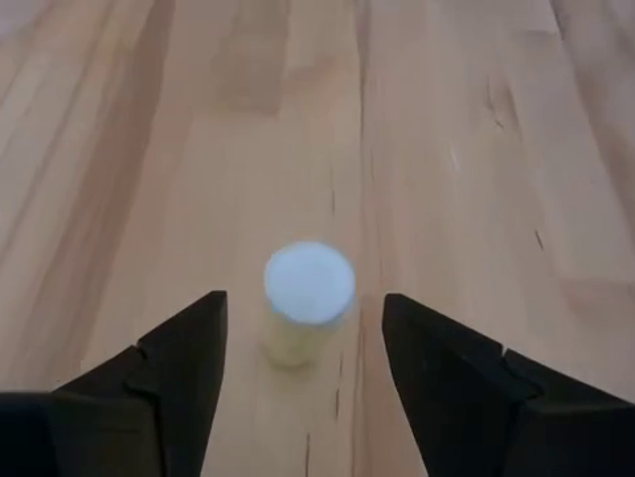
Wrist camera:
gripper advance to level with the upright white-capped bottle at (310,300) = 1.2 cm
